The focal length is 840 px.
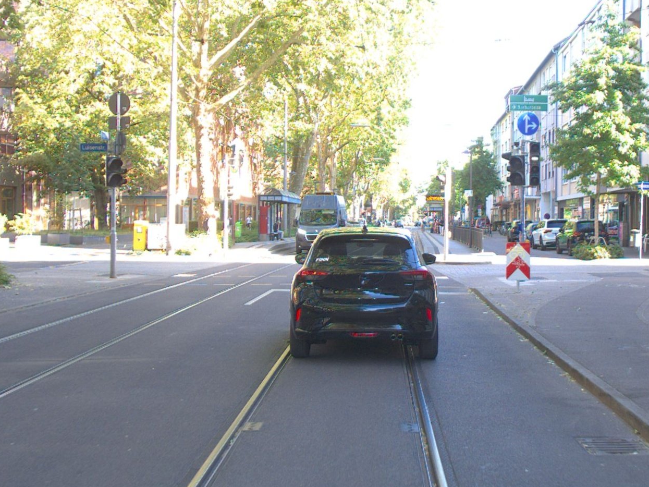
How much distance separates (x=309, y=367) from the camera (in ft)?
29.4

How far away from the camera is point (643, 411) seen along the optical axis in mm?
6475

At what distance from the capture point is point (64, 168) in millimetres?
48322

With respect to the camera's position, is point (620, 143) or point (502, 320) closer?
point (502, 320)

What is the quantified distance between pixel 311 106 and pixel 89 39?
2799 centimetres

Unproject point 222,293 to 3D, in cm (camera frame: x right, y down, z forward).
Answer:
(-217, 102, 1827)

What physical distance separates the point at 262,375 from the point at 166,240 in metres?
28.7

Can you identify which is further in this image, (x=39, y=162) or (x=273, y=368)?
(x=39, y=162)

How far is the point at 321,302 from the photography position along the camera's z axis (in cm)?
900

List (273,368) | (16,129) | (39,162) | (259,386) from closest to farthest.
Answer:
1. (259,386)
2. (273,368)
3. (39,162)
4. (16,129)

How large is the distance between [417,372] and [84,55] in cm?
2973

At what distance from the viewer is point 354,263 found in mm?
9125

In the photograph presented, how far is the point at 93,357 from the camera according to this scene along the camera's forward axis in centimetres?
960

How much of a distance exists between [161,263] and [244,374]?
22355 millimetres

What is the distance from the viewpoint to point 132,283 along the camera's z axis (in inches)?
845

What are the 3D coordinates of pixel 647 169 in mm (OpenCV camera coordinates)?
(13498, -2947, 34215)

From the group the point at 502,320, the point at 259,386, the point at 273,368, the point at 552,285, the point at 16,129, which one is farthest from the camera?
the point at 16,129

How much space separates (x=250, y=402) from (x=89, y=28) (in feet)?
89.3

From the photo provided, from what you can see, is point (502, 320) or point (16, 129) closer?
point (502, 320)

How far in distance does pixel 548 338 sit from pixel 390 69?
5373cm

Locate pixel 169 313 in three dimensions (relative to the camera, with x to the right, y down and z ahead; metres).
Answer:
(-2.57, 1.11, 14.34)

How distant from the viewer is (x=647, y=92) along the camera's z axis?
41.1m

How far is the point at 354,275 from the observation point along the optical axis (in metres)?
9.02
